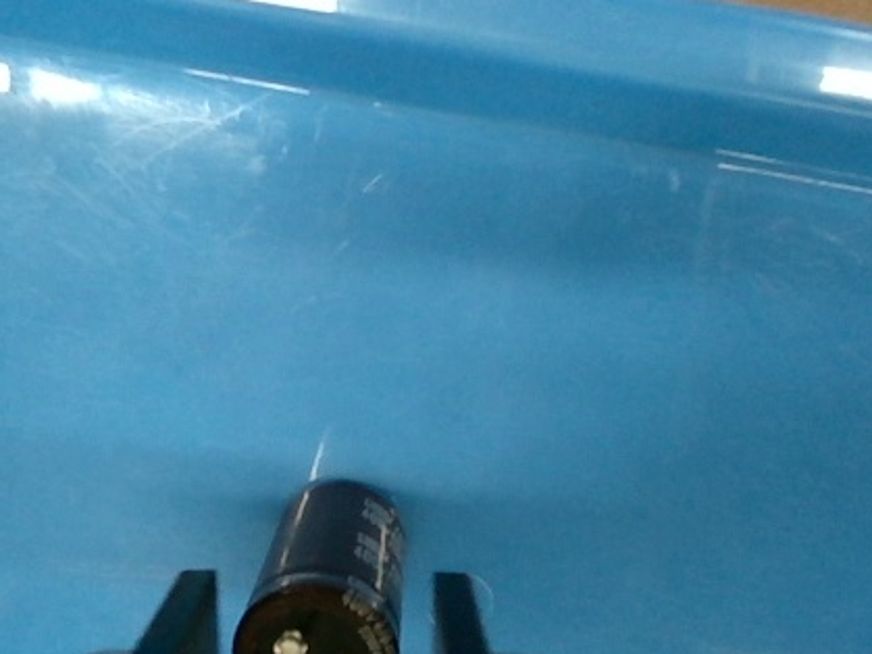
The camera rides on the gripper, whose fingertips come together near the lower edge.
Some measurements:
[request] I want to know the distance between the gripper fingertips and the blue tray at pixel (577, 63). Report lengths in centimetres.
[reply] About 12 cm
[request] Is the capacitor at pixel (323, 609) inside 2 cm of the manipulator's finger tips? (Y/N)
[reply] N
